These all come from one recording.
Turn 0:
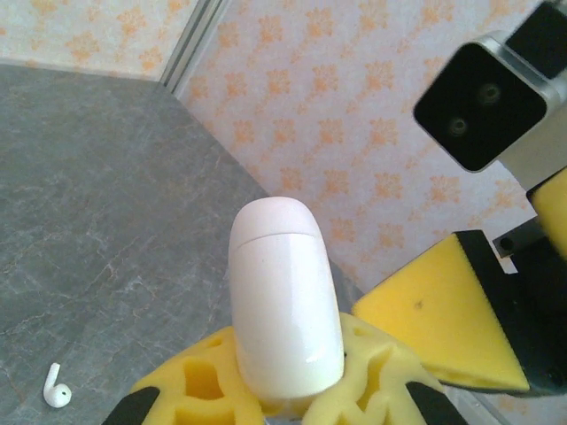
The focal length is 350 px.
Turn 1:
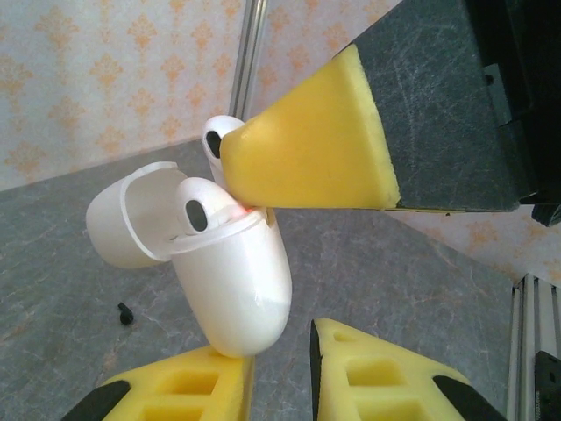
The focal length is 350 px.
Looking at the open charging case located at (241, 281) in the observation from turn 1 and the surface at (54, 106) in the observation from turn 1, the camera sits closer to the open charging case located at (241, 281) in the observation from turn 1.
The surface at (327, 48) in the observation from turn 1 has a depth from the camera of 72.0 cm.
